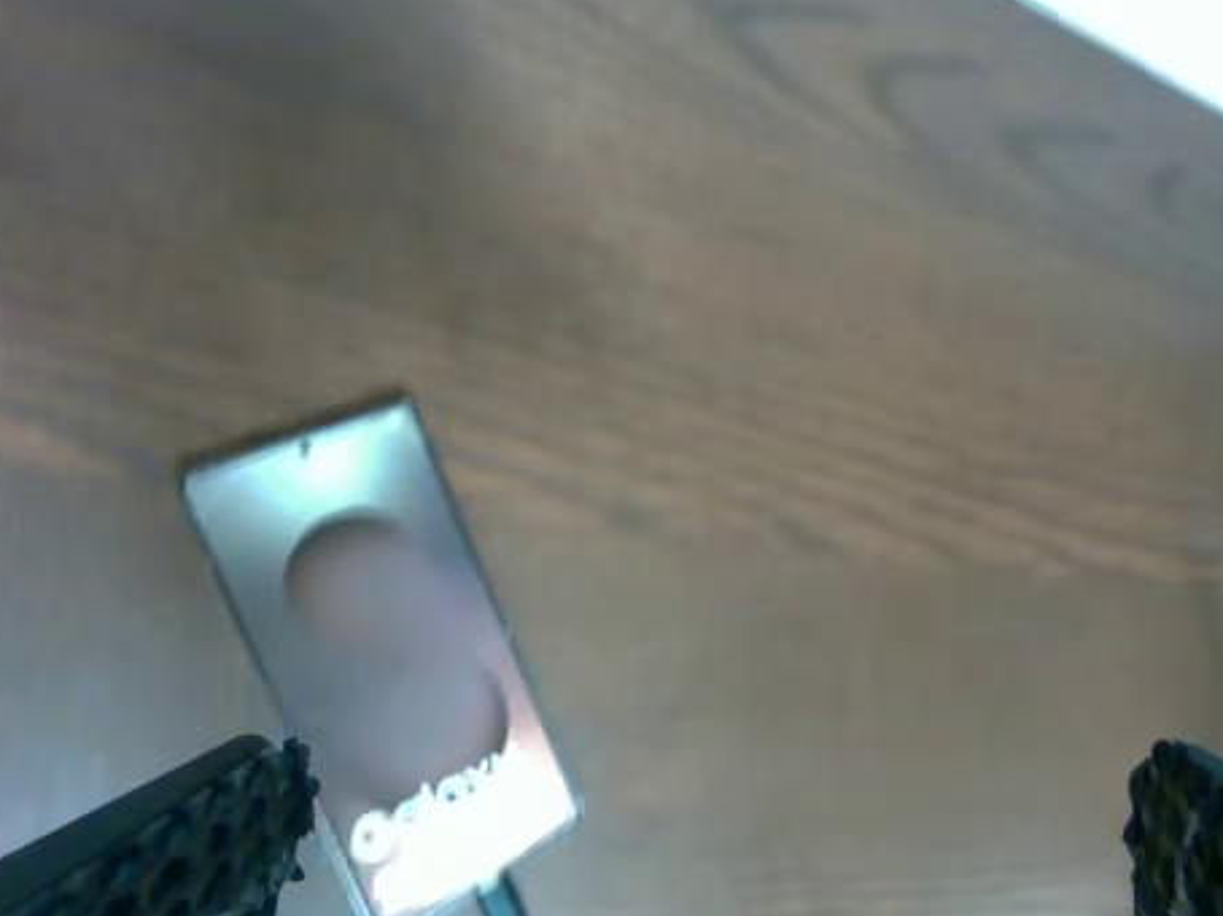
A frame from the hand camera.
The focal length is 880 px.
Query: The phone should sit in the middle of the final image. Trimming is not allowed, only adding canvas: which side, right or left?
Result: left
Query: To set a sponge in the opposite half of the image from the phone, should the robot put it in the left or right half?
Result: right
